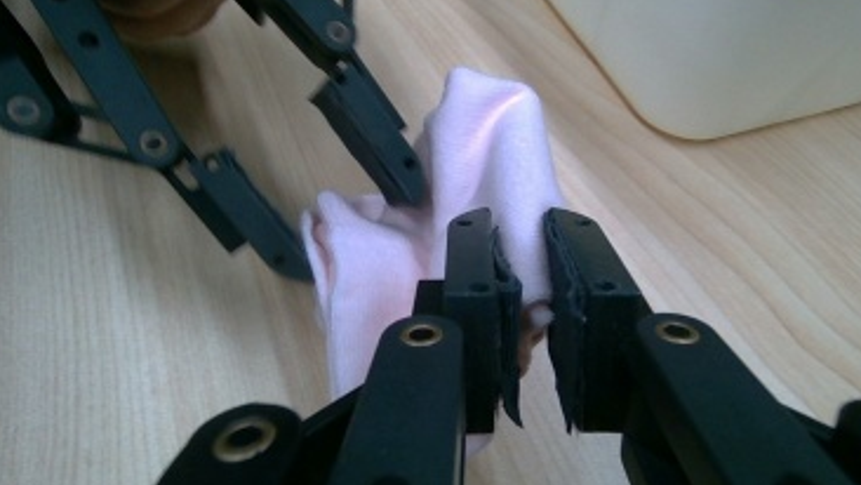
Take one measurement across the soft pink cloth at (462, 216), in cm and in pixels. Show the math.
True size ≈ 5.6 cm
Opposite edges: (308, 254), (560, 193)
Size in the image = √((560 - 308)² + (254 - 193)²) = 259 px
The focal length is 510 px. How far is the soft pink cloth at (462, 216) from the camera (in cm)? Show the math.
Depth = focal length · true size / size in the image = 510 · 5.6 / 259 = 11.0 cm
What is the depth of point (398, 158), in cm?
13.0
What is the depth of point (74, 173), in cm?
17.2
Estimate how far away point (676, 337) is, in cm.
6.8
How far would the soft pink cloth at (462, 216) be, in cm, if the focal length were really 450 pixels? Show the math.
Depth = focal length · true size / size in the image = 450 · 5.6 / 259 = 9.7 cm
